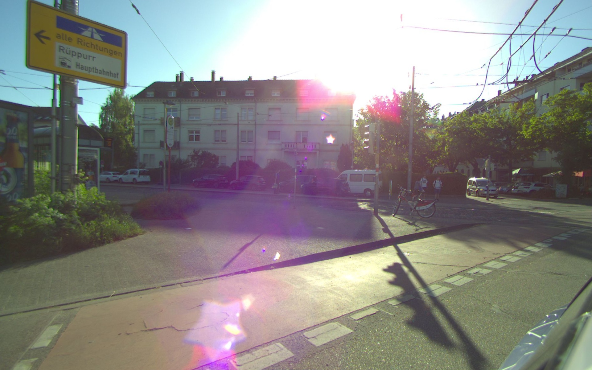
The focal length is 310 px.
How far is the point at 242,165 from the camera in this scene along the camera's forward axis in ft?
115

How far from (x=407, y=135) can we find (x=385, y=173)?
16.3 ft

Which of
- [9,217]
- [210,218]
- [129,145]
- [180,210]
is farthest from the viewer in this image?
[129,145]

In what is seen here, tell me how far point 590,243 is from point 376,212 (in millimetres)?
5860

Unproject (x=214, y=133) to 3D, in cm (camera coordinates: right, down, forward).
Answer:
(-1243, -751, 4926)

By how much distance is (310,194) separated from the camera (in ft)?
70.0

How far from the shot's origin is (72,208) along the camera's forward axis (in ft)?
20.6

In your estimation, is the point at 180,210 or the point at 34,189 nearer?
the point at 34,189

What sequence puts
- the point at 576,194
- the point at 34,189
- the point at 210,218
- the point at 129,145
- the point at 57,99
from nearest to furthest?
1. the point at 34,189
2. the point at 57,99
3. the point at 210,218
4. the point at 576,194
5. the point at 129,145

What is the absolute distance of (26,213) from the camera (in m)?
5.35

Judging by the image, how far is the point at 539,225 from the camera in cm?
973

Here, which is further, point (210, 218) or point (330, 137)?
point (330, 137)

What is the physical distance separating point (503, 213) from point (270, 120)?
126ft

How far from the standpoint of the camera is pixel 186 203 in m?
10.6

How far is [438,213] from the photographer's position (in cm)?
1273

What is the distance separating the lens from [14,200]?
18.2 feet

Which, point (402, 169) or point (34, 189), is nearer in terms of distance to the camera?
point (34, 189)

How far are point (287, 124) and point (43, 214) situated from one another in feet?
141

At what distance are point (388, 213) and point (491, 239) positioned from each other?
438 centimetres

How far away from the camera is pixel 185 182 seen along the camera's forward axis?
38219 millimetres

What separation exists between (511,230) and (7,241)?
11676mm

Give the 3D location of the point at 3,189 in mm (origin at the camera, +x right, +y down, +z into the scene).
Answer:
(-5147, 138, 5458)

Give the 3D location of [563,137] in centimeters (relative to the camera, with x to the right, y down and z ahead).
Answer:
(2486, -384, 2800)
